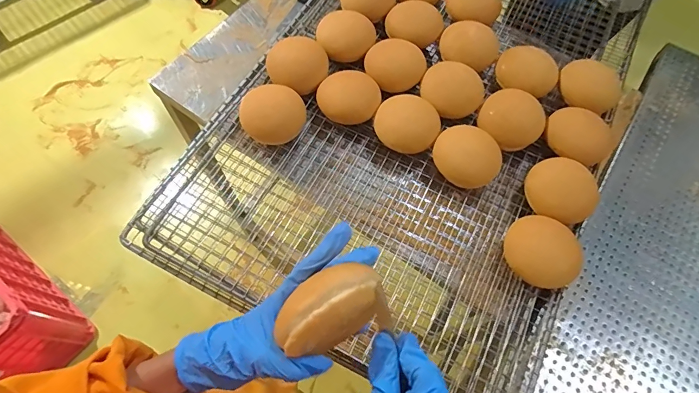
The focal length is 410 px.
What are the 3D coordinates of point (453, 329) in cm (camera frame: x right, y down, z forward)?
(13.8, 17.6, 53.5)

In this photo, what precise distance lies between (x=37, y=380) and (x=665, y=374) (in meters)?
0.732

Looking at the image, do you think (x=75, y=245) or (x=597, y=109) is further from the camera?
(x=75, y=245)

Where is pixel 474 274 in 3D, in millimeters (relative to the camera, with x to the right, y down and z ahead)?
(175, 109, 570)

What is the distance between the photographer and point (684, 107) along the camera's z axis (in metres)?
0.710

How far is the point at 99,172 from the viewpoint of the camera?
156.7 cm

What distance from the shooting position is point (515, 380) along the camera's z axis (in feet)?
1.695

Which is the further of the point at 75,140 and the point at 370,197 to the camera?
the point at 75,140

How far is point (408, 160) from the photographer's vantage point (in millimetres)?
628

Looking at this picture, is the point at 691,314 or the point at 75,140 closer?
the point at 691,314

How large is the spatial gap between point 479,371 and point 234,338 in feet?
1.086

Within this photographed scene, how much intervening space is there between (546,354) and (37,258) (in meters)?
1.637

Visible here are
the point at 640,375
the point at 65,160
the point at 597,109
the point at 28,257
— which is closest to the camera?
the point at 640,375

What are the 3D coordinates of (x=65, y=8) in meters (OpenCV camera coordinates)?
(-1.339, -0.888, 1.913)

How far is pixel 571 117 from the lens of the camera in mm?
593

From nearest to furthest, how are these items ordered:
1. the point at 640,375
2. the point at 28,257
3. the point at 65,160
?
the point at 640,375 < the point at 28,257 < the point at 65,160

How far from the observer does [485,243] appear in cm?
58.7

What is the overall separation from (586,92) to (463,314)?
416mm

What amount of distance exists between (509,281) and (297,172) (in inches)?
13.62

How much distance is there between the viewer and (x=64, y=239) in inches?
58.22

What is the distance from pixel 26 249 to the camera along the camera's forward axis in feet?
4.775

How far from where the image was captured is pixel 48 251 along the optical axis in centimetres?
145.8

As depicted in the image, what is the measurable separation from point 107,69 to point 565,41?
1780 mm
